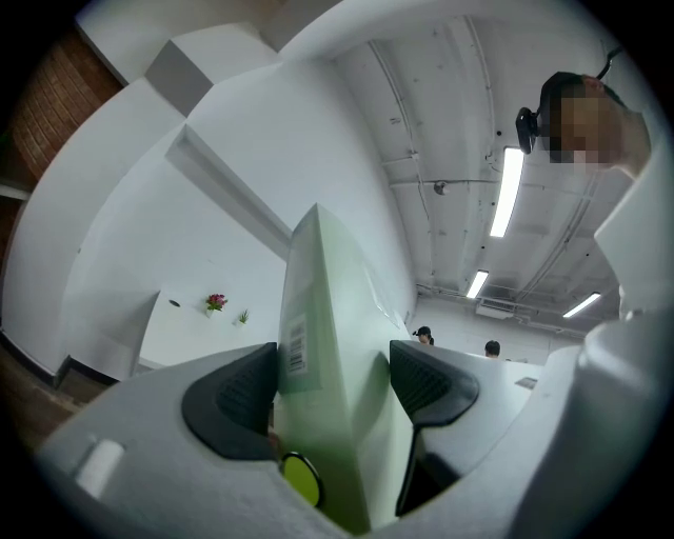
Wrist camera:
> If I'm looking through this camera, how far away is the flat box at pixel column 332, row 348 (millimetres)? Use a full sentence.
The camera sees the flat box at pixel column 332, row 348 at a depth of 66 mm.
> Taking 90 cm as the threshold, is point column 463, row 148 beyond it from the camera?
Yes
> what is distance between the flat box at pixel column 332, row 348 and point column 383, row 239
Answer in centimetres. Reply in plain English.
Straight-line distance, the flat box at pixel column 332, row 348 to point column 383, row 239: 222.9 cm.
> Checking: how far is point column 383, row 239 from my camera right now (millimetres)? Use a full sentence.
The estimated depth of point column 383, row 239 from the camera is 2152 mm.
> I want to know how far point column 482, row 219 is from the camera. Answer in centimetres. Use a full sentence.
Measured from the camera, point column 482, row 219 is 199.4 cm away.
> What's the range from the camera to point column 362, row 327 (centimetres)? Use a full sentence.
Seen from the camera, point column 362, row 327 lies at a depth of 9.2 cm.
